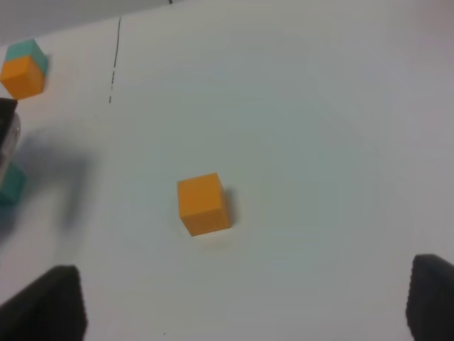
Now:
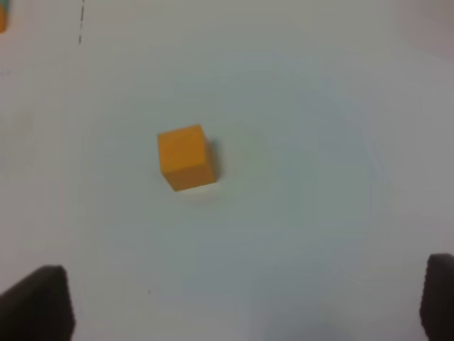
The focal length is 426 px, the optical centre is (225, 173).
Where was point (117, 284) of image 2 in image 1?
[130, 326]
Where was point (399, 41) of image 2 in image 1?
[394, 106]
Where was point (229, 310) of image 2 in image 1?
out of view
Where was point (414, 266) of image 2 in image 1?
hidden
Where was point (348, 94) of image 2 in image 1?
[348, 151]
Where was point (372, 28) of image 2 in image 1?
[368, 95]
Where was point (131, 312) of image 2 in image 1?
out of view
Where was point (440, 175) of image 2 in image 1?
[437, 225]
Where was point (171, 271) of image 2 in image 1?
[182, 314]
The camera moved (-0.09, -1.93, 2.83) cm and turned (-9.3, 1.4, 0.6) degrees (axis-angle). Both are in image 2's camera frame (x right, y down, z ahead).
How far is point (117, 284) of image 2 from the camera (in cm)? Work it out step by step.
Match in image 1: (130, 326)
Lens distortion: small
Corrected for the turn = (130, 326) rotated by (9.3, -1.4, -0.6) degrees = (125, 253)
Shift in y = 253 - 284 = -31 px
Pixels from centre = 253 - 173 = 80 px
Depth = (focal length * move down - pixels from centre * move ahead) / shift = (426 * (-1.93) - 80 * 2.83) / (-31) = (-822.18 - 226.4) / (-31) = -1048.58 / (-31) = 33.8 cm
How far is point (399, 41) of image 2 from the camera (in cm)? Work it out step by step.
Match in image 1: (394, 106)
Lens distortion: small
Corrected for the turn = (394, 106) rotated by (9.3, -1.4, -0.6) degrees = (387, 32)
Shift in x = 387 - 399 = -12 px
Pixels from centre = 387 - 225 = 162 px
Depth = (focal length * move right - pixels from centre * move ahead) / shift = (426 * (-0.09) - 162 * 2.83) / (-12) = (-38.34 - 458.46) / (-12) = -496.8 / (-12) = 41.4 cm
